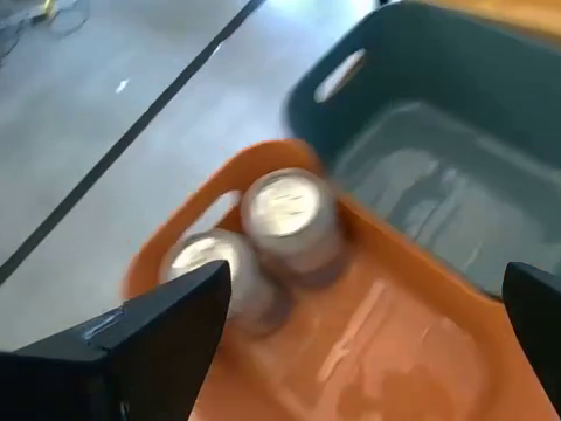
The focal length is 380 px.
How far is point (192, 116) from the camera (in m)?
0.502
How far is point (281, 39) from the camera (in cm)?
52.8
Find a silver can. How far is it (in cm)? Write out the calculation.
Pixel: (289, 216)
Edge pixels: (251, 239), (337, 219)
Size in pixels = sqrt((337 - 251)**2 + (239 - 219)**2) = 88 px
Physical size ~ 6.5 cm
Depth = focal length * physical size / size in pixels = 380 * 6.5 / 88 = 28.1 cm
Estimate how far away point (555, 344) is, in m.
0.083
